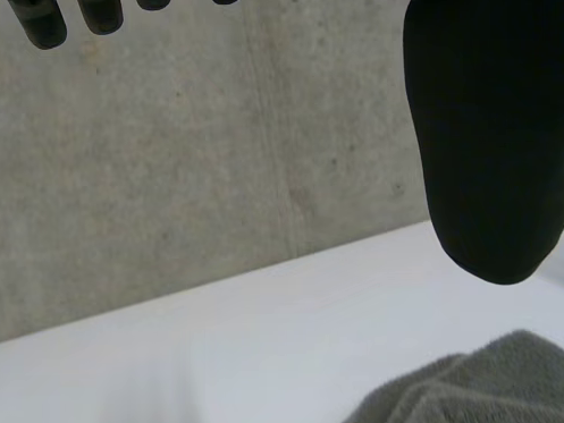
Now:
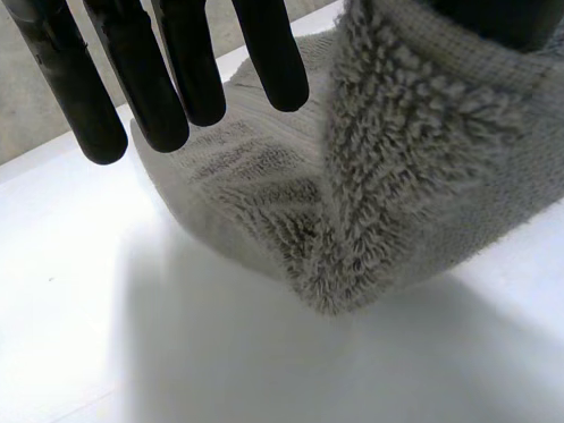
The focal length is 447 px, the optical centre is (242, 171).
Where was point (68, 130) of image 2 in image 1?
[64, 324]
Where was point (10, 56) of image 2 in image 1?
[34, 256]
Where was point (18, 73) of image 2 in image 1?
[36, 270]
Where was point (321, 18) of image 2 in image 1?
[299, 274]
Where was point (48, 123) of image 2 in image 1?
[49, 314]
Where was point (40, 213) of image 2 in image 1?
out of view
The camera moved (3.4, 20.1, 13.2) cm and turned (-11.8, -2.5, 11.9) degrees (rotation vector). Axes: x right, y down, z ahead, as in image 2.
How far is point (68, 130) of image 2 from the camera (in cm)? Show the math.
In image 1: (64, 324)
Lens distortion: small
Without the rotation = (64, 324) rotated by (11.8, 2.5, -11.9) degrees = (119, 254)
Parallax in y = 254 - 130 = 124 px
Pixels from centre = 254 - 171 = 83 px
Depth = (focal length * move down - pixels from centre * move ahead) / parallax = (447 * 20.1 - 83 * 13.2) / 124 = (8984.7 - 1095.6) / 124 = 7889.1 / 124 = 63.6 cm
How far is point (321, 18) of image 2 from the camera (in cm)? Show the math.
In image 1: (299, 274)
Lens distortion: small
Without the rotation = (299, 274) rotated by (11.8, 2.5, -11.9) degrees = (328, 166)
Parallax in y = 166 - 18 = 148 px
Pixels from centre = 166 - 171 = -5 px
Depth = (focal length * move down - pixels from centre * move ahead) / parallax = (447 * 20.1 - (-5) * 13.2) / 148 = (8984.7 - (-66)) / 148 = 9050.7 / 148 = 61.2 cm
